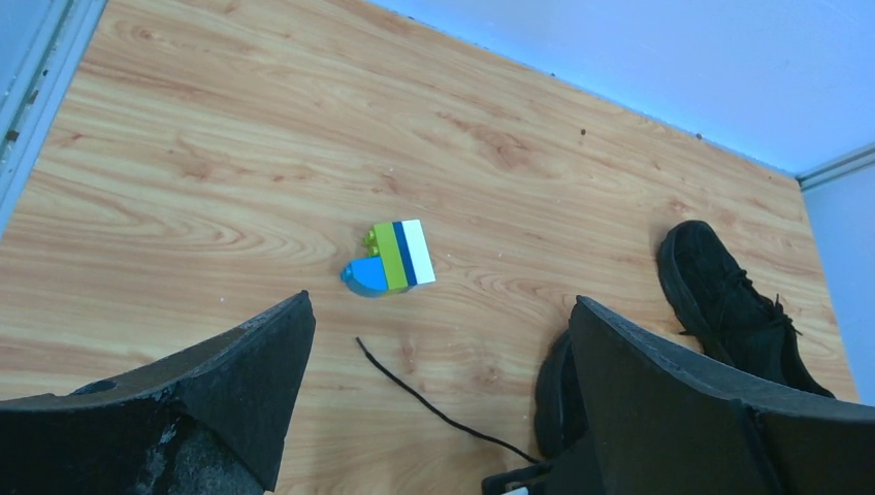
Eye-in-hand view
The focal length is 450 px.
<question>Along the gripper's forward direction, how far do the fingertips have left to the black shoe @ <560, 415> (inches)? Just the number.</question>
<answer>2.7</answer>
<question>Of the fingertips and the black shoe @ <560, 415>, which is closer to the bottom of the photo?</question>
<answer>the black shoe @ <560, 415></answer>
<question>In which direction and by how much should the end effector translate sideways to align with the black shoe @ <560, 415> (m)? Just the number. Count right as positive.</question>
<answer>0.113</answer>
